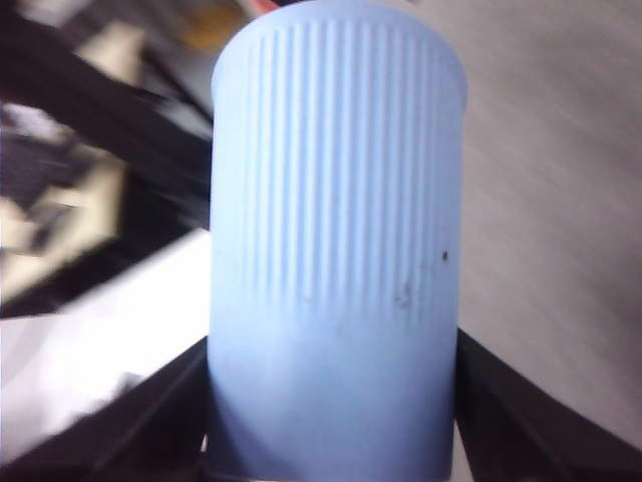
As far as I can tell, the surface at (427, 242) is 9.0 centimetres from the camera.
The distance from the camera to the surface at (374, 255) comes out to 8.5 centimetres.
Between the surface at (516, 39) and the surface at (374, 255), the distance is 55.0 centimetres.
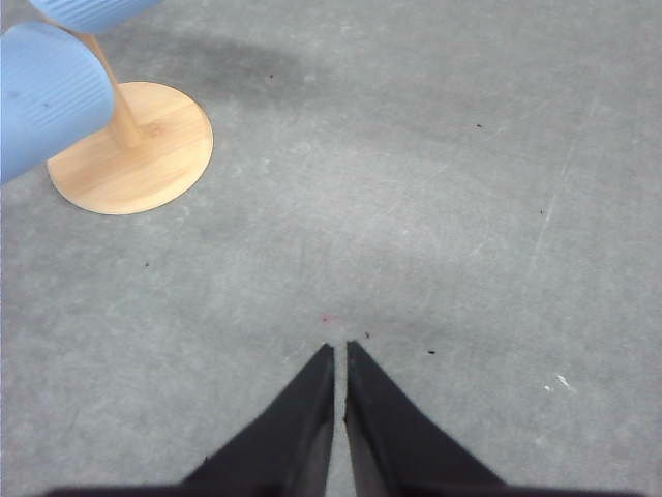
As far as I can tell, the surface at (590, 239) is 42.9 centimetres from the camera.
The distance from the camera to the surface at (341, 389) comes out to 12.0 centimetres.
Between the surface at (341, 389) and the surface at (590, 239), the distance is 38.7 centimetres.
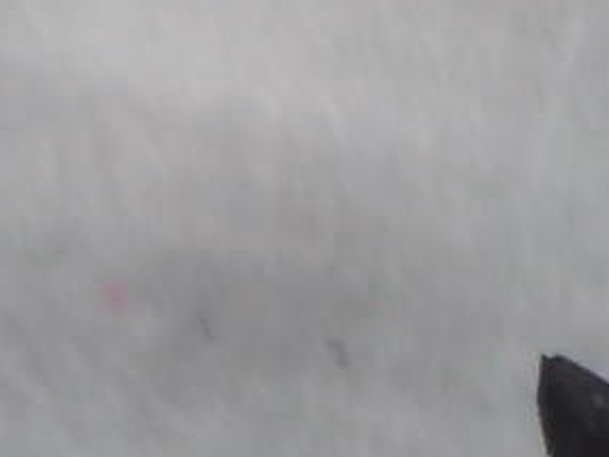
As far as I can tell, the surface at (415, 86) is 43.2 centimetres from the camera.
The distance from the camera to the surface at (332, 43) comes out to 43.3 centimetres.
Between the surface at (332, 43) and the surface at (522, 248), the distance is 12.0 centimetres.
